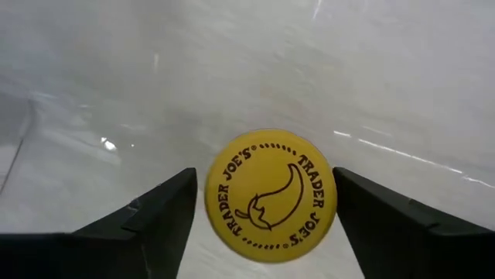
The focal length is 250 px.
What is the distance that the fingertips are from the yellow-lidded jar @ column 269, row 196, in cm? roughly 1.8 centimetres
